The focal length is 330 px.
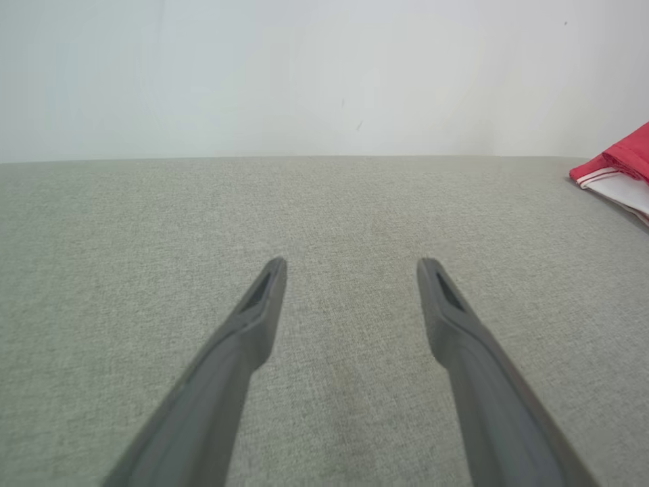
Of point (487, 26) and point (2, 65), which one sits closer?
point (2, 65)

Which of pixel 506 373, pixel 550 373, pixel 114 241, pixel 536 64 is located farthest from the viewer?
pixel 536 64

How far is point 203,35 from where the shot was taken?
15.26 inches

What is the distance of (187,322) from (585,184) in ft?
1.454

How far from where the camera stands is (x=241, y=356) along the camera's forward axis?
7.6cm

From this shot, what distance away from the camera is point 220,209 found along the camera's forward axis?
0.810 feet

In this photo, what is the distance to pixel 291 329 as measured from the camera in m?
0.167

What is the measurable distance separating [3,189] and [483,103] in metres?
0.657

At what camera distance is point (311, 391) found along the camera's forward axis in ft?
0.471

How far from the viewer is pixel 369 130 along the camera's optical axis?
0.529 metres

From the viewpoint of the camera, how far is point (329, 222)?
0.243m

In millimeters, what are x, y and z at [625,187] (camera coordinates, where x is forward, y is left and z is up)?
(331, -330, 62)

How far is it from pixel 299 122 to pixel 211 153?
0.132 meters

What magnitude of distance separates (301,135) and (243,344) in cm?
46.0

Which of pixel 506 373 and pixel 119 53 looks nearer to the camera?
pixel 506 373

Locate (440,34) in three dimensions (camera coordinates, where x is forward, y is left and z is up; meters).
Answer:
(0.475, -0.175, 0.317)

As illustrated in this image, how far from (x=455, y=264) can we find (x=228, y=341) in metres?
0.182

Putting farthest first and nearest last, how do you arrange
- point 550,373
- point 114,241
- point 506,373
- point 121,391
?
1. point 114,241
2. point 550,373
3. point 121,391
4. point 506,373

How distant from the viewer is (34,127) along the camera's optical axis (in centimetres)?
38.7

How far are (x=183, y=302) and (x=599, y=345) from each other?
0.774ft

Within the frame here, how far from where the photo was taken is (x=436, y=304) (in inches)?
3.27

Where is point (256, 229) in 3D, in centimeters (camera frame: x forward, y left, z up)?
(22.9, 4.7, 1.0)

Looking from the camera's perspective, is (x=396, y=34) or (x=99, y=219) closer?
(x=99, y=219)
